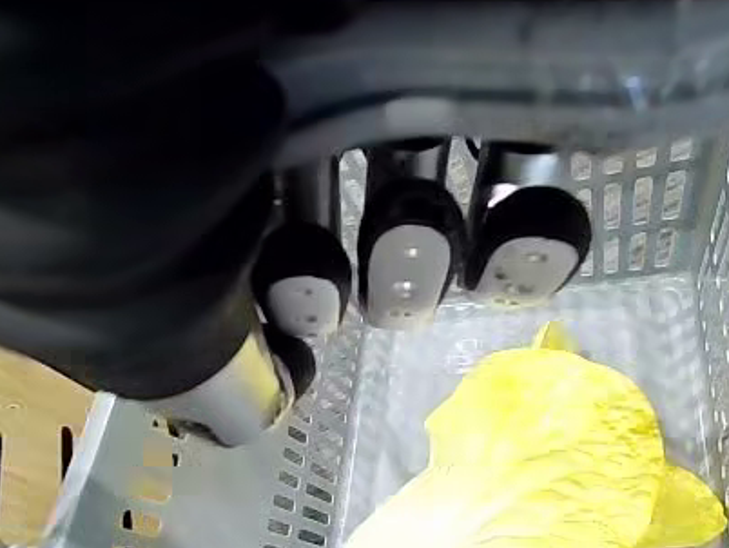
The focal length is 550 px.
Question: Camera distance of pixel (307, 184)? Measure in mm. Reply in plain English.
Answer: The photo places pixel (307, 184) at a depth of 93 mm.

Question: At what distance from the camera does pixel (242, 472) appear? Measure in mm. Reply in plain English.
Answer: The depth of pixel (242, 472) is 266 mm.

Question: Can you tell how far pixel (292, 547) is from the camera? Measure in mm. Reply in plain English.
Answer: The photo places pixel (292, 547) at a depth of 291 mm.

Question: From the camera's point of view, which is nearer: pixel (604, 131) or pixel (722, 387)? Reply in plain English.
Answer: Checking pixel (604, 131) against pixel (722, 387), the one with less depth is pixel (604, 131).

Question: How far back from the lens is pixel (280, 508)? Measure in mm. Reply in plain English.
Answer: The range from the camera to pixel (280, 508) is 287 mm.

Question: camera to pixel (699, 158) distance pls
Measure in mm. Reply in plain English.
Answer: The distance from the camera to pixel (699, 158) comes out to 294 mm.

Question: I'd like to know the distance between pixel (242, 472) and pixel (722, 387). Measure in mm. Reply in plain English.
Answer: Straight-line distance, pixel (242, 472) to pixel (722, 387): 237 mm.

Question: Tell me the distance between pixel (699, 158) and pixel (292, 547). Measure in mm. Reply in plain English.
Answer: The 3D distance between pixel (699, 158) and pixel (292, 547) comes to 289 mm.

